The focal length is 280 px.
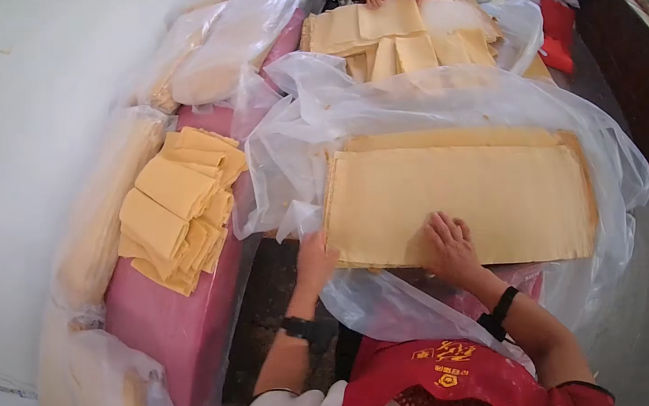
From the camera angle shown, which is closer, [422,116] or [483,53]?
[422,116]

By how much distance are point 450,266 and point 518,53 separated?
0.874m

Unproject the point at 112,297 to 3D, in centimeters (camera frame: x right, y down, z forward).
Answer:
(-67.1, 31.8, 66.9)

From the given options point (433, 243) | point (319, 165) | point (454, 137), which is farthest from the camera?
point (319, 165)

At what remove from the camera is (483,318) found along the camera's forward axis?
1.588ft

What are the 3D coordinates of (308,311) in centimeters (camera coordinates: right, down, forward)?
(-2.7, 19.8, 48.1)

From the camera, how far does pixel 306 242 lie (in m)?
0.567

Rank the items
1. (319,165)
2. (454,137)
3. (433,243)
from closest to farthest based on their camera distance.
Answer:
1. (433,243)
2. (454,137)
3. (319,165)

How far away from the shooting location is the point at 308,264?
1.747 ft

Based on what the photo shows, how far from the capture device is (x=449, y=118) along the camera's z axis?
648 mm

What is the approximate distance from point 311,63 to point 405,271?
601mm

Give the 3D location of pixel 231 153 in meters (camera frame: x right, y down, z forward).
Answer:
(-0.246, -0.132, 0.707)

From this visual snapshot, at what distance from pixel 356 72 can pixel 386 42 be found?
15.4 centimetres

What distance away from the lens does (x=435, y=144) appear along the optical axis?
64.3 cm

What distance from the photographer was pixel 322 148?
74.9 cm

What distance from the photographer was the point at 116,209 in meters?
0.714

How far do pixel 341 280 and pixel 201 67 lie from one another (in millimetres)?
866

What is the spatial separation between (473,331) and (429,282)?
19.7 cm

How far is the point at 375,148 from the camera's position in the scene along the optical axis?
692 mm

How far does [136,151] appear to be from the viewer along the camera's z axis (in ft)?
2.540

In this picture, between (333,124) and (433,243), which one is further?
(333,124)

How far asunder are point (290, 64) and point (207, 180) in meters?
0.350
